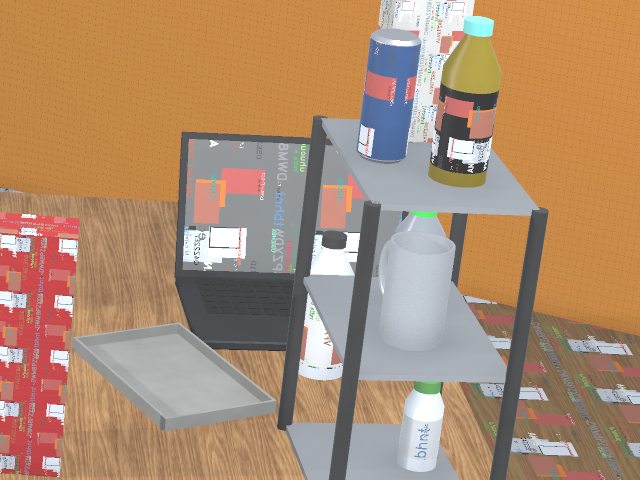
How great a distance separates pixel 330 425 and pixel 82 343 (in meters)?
0.33

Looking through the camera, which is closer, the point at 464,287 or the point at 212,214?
the point at 212,214

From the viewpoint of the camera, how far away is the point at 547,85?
461.2 cm

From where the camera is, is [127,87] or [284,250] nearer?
[284,250]

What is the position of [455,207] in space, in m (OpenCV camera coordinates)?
(0.136, -0.033, 2.217)

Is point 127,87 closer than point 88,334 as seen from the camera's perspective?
No

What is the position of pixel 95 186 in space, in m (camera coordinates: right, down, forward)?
(-0.511, -0.122, 5.038)

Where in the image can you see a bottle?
(466,109)

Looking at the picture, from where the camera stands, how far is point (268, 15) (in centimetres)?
476.9

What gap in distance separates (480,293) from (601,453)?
733 millimetres

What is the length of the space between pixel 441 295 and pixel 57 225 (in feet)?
1.34

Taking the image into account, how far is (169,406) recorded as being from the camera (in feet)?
8.48

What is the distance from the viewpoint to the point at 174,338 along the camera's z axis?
9.080 ft

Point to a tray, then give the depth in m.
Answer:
(173, 376), 2.662 m

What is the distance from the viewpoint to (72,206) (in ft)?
10.39

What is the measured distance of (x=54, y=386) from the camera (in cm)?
235.5

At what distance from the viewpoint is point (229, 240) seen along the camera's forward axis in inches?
115.98

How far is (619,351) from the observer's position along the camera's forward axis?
15.169ft

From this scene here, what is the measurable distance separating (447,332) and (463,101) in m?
0.28
